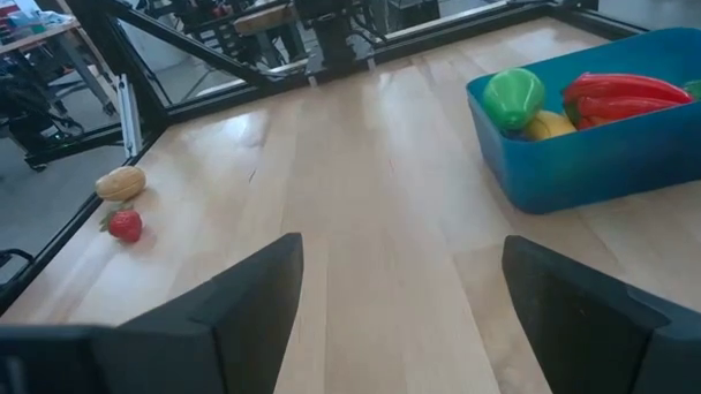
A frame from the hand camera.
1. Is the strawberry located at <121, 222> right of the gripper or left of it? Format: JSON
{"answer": "left"}
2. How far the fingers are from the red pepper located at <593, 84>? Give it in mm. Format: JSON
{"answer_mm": 259}
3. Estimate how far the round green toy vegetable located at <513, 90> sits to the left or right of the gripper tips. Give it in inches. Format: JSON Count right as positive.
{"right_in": 4}
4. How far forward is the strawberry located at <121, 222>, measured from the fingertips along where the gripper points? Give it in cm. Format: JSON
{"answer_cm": 26}
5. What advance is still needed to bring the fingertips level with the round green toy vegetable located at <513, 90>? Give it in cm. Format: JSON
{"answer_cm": 22}
